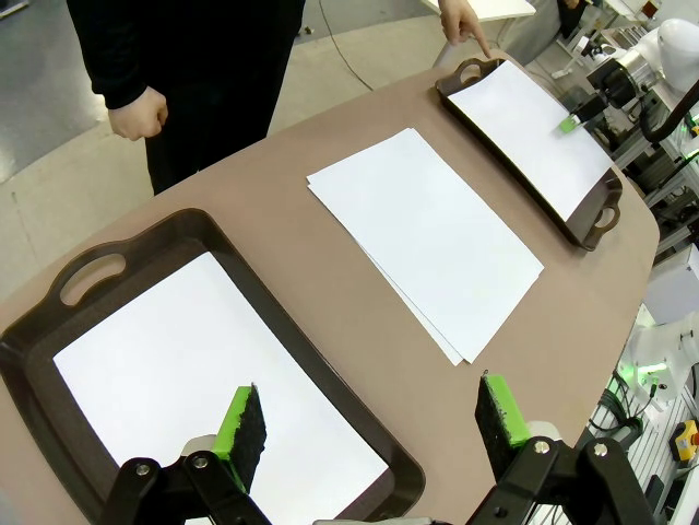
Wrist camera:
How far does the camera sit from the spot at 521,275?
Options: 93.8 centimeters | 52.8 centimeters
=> 52.8 centimeters
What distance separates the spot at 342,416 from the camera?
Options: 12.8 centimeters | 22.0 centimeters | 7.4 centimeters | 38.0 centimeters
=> 38.0 centimeters
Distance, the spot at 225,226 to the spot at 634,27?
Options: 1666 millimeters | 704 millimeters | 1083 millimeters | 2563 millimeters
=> 2563 millimeters
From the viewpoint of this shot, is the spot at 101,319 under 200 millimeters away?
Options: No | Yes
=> No
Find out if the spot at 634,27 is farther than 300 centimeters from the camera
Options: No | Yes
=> No
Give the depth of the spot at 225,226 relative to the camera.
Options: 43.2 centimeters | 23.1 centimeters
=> 43.2 centimeters
